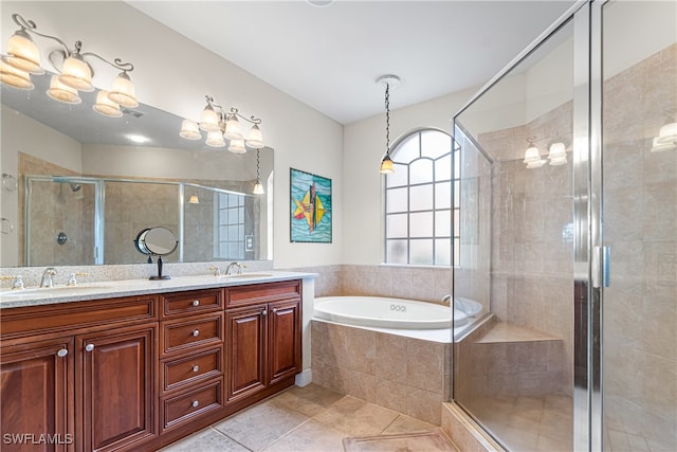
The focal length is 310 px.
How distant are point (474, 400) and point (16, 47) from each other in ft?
9.81

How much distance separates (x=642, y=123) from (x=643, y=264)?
2.36ft

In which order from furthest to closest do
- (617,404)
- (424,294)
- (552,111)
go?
(424,294), (552,111), (617,404)

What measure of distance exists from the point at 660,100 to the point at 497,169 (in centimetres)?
84

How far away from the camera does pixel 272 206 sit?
2.93 m

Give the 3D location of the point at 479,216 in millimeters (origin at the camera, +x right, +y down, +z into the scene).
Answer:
(1021, -69, 2275)

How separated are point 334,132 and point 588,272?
3.03m

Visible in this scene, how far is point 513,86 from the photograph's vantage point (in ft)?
6.70

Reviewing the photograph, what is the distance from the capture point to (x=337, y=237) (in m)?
3.79

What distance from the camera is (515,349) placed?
1.89 meters

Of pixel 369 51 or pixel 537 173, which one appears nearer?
pixel 537 173

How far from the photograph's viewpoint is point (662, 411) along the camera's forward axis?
1.53 metres

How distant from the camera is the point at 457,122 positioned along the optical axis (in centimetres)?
243

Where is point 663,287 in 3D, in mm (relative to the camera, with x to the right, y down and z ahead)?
(1599, 302, 1547)

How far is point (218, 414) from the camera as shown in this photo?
1.94m

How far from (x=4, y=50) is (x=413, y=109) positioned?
10.1ft

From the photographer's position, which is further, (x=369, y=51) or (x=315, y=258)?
(x=315, y=258)

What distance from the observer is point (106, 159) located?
6.41 feet

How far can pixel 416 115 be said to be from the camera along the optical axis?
3367mm

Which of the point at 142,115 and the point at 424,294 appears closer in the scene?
the point at 142,115

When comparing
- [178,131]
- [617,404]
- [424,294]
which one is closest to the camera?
[617,404]

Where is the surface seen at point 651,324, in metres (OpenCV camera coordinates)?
(1.58, 0.50, 1.59)

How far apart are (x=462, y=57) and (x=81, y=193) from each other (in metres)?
2.83
